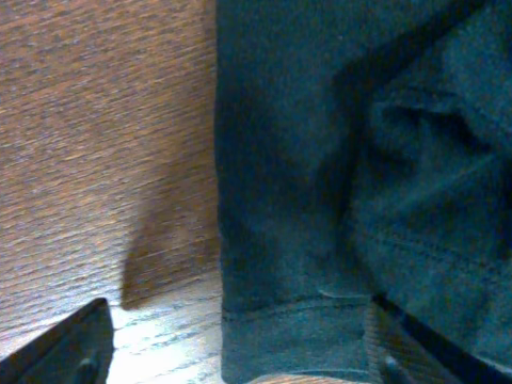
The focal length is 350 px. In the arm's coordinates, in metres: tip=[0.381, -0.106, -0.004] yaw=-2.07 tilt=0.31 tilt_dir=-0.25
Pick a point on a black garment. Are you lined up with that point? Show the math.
Black garment: pixel (400, 101)
Spot straight below the gripper: (238, 312)
Offset right in the image ≈ 0.038 m
Offset up in the image ≈ 0.057 m
Image right, in the arm's axes = (cos(yaw), sin(yaw)) = (cos(-2.07), sin(-2.07)) = (-0.479, -0.878)
Image up, in the arm's axes = (-sin(yaw), cos(yaw)) = (0.878, -0.479)
Move = offset right × image right + offset up × image up = 0.038 × (-0.479, -0.878) + 0.057 × (0.878, -0.479) = (0.032, -0.061) m
Target = tip + move = (0.381, -0.106) + (0.032, -0.061) = (0.413, -0.167) m
Length of the move = √(0.032² + (-0.061)²) = 0.069 m
Lined up (within 0.02 m)? 0.069 ≥ 0.02, so no
